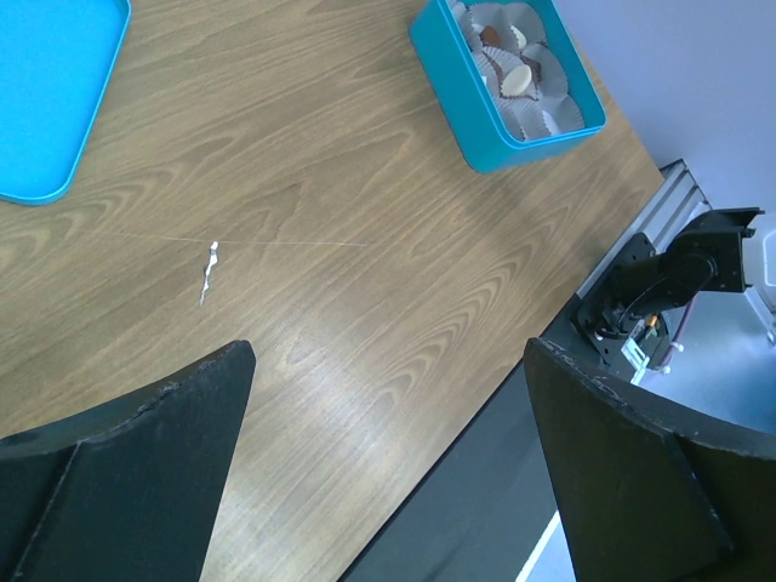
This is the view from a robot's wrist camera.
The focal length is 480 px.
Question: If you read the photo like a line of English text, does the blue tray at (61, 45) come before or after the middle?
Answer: before

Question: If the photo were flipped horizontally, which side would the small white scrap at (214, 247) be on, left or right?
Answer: right

